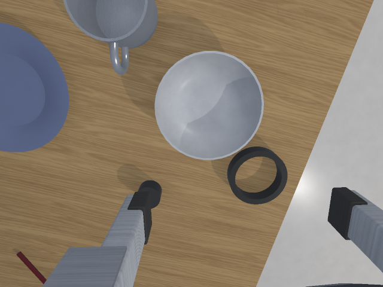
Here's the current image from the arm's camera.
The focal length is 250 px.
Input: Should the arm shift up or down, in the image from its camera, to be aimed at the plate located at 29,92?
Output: Up
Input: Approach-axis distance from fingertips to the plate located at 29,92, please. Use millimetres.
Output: 256 mm
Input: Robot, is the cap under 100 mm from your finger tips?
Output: No
